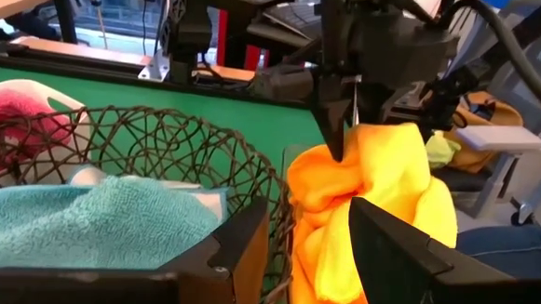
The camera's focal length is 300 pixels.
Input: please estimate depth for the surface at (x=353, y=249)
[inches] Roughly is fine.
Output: It's about 4 inches away.
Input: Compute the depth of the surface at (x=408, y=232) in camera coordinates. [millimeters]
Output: The depth is 74 millimeters.
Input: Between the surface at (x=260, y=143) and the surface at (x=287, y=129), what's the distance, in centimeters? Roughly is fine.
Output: 8 centimeters or so.
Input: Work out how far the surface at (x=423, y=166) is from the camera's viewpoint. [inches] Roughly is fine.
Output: 10 inches from the camera.
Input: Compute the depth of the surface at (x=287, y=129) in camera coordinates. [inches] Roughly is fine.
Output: 24 inches from the camera.
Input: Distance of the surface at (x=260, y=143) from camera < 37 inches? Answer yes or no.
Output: yes
